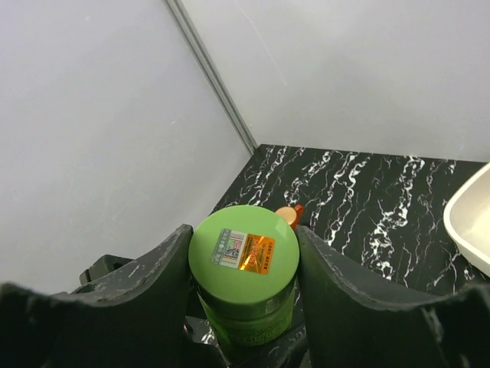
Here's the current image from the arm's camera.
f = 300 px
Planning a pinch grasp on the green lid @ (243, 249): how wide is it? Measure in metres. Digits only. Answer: 0.045
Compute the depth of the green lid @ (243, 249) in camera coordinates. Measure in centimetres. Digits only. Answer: 12.8
